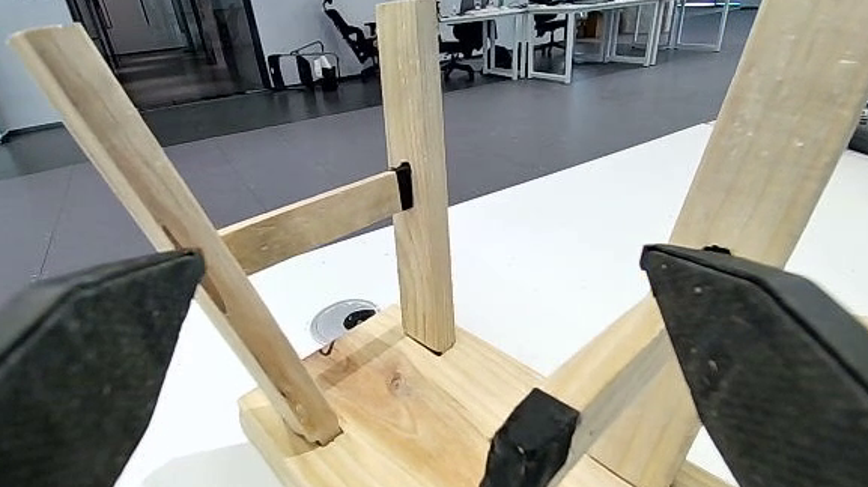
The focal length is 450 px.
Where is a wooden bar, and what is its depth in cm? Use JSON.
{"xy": [60, 57], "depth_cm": 14.8}
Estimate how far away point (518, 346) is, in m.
0.344
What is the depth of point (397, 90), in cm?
25.0
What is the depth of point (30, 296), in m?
0.060
